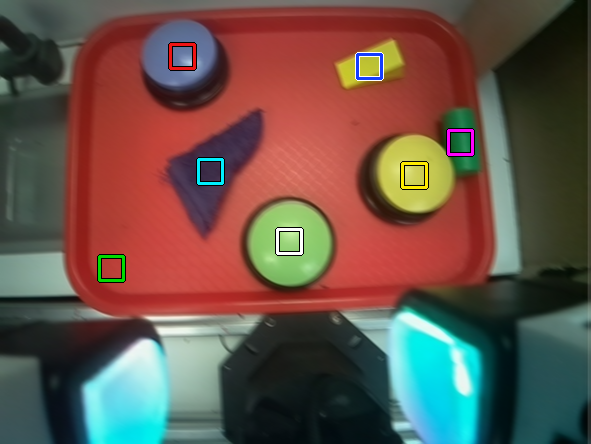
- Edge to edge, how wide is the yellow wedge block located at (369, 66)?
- The real-world width of the yellow wedge block located at (369, 66) is close to 3.7 centimetres.
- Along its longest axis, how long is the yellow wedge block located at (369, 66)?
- The length of the yellow wedge block located at (369, 66) is about 7.0 centimetres.
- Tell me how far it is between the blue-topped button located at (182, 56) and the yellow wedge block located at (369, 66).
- From the blue-topped button located at (182, 56) to the yellow wedge block located at (369, 66) it is 19.5 centimetres.
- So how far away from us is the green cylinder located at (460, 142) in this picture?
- The distance between the lens and the green cylinder located at (460, 142) is 30.6 centimetres.
